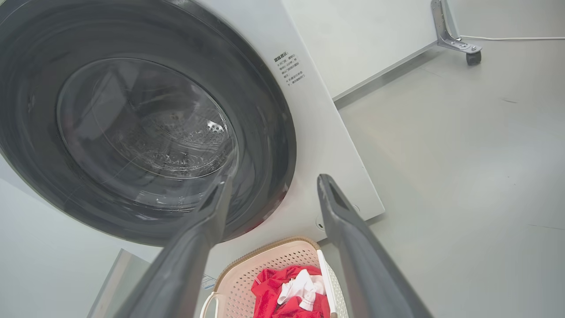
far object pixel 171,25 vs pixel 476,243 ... Pixel 476,243
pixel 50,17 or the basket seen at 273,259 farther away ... The basket seen at 273,259
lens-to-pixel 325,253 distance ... 592 mm
